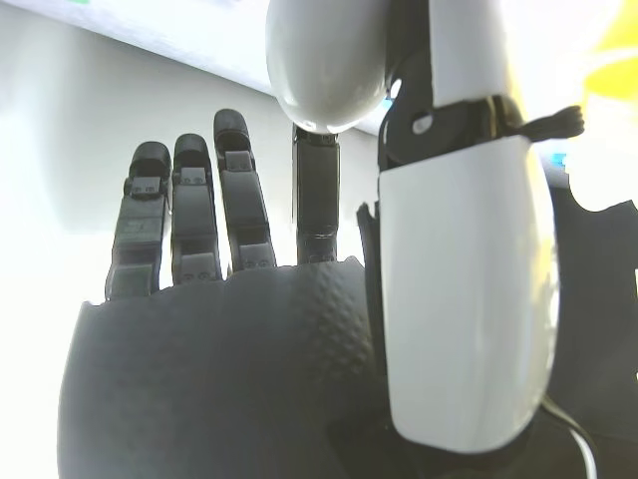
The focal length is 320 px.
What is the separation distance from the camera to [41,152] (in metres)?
0.23

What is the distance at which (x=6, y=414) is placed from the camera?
0.838 ft

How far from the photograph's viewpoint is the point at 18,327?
24.9 cm

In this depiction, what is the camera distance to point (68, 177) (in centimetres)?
24.8

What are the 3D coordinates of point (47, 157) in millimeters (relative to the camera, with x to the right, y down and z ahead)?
(-214, -78, 237)

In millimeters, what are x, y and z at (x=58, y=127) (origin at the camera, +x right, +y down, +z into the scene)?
(-205, -101, 236)

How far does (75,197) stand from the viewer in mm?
254

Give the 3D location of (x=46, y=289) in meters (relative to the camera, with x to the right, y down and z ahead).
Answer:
(-0.231, 0.028, 0.256)

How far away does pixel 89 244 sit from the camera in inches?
10.53

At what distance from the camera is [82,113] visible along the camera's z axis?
24.3cm

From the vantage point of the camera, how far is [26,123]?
22.5 centimetres

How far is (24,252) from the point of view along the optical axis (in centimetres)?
24.4
